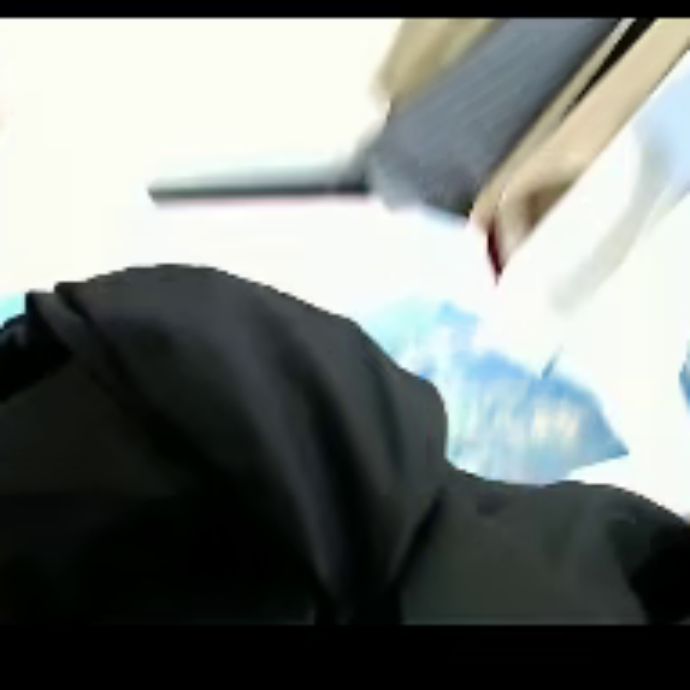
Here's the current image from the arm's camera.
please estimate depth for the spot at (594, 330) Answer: 100.8cm.
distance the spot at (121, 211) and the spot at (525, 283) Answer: 47.1cm.
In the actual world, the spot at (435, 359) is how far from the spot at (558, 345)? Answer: 18.2cm.
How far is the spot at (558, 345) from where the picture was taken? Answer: 102.5cm.
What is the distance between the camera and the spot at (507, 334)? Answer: 100.0cm.
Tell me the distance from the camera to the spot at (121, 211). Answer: 91.0cm.
